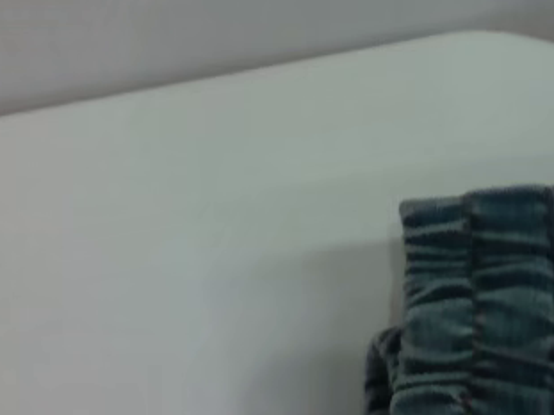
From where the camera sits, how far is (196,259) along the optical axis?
323mm

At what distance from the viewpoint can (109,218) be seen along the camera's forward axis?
1.099 feet

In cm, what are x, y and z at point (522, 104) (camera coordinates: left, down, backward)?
(-7.8, -3.3, -34.4)

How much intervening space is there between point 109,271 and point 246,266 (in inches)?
1.62

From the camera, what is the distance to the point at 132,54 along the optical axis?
351 millimetres

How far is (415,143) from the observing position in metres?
0.339

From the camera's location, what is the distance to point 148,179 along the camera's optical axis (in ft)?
1.122

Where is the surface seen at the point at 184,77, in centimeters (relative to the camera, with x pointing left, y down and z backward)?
(3.1, -4.4, -36.6)

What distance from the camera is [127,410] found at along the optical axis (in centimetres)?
29.9

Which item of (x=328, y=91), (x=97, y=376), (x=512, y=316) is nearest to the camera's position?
(x=512, y=316)

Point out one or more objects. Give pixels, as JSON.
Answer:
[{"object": "waistband", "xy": [472, 380]}]

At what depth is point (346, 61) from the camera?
1.183 feet

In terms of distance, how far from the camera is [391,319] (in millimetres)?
306

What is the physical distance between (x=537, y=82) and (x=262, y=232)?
0.103 metres

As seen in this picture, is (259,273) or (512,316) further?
(259,273)

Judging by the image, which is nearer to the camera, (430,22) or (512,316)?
(512,316)

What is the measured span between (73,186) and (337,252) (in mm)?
88

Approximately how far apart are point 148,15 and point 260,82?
0.149 ft
